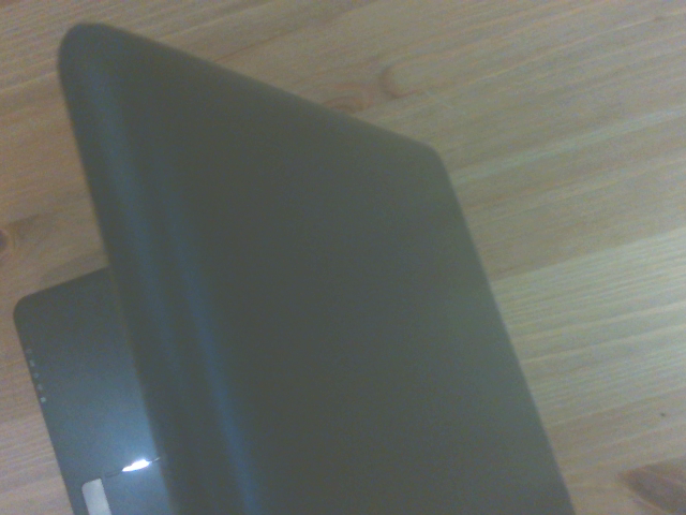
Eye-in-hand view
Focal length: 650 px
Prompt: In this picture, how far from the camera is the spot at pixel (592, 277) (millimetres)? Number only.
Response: 287

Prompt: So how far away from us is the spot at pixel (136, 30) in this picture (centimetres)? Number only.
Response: 31.1

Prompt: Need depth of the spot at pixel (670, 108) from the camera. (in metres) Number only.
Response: 0.286

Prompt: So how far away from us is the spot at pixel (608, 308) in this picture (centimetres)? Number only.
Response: 28.6

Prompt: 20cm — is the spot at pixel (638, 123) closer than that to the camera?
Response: Nope.

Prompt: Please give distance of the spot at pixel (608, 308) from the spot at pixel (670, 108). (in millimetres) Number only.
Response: 92

